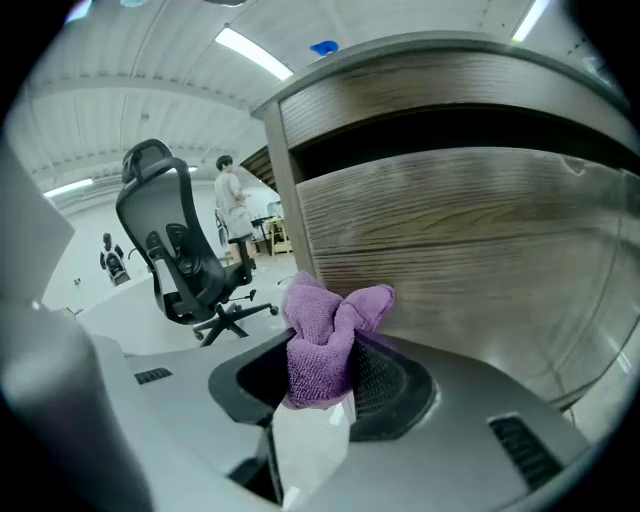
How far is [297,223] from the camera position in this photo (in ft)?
0.416

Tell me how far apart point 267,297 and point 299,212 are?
4.569 feet

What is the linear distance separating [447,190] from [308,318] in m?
0.118

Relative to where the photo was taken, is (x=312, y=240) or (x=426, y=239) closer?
(x=426, y=239)

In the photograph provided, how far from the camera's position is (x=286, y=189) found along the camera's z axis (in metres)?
0.120

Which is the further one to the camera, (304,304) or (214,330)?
(214,330)

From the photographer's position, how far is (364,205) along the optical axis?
100 millimetres

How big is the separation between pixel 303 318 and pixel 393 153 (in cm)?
12.1

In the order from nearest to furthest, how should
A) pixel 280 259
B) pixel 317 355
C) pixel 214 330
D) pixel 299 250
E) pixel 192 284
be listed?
pixel 317 355 < pixel 299 250 < pixel 192 284 < pixel 214 330 < pixel 280 259

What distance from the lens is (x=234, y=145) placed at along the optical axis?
2860mm

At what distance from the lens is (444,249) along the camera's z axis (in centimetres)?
8.6

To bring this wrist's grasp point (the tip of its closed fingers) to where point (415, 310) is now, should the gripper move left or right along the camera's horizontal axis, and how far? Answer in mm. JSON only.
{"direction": "right", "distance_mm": 85}

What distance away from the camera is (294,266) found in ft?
6.920

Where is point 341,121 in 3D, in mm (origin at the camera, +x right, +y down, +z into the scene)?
(15, -94, 85)

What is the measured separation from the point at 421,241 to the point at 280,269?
6.934ft

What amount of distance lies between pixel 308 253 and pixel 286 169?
0.241 feet

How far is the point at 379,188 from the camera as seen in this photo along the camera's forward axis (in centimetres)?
9.2

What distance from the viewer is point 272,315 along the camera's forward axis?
106.5cm

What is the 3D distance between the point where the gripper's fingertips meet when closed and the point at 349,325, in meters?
0.035

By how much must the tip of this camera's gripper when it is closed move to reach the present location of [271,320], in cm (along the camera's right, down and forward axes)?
(-33.5, 40.3, 90.2)

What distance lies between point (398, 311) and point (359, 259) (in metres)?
0.056

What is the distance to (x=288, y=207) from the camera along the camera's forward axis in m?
0.125

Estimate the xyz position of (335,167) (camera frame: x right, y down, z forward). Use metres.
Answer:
(0.012, -0.066, 0.103)

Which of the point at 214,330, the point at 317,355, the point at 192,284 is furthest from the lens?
the point at 214,330

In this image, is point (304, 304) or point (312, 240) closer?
point (304, 304)

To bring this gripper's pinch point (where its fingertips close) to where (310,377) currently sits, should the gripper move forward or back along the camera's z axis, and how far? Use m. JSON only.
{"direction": "back", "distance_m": 0.029}

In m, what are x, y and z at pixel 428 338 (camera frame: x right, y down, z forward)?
(0.099, 0.075, 0.111)
